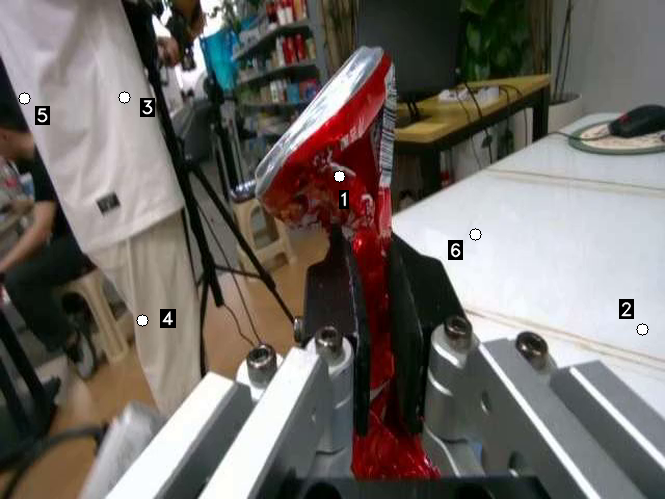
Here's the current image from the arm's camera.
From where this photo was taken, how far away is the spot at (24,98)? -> 79.2 centimeters
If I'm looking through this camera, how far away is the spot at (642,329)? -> 34.0 centimeters
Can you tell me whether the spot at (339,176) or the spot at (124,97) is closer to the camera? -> the spot at (339,176)
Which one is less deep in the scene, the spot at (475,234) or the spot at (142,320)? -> the spot at (475,234)
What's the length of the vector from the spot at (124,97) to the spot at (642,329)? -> 105.2 centimeters
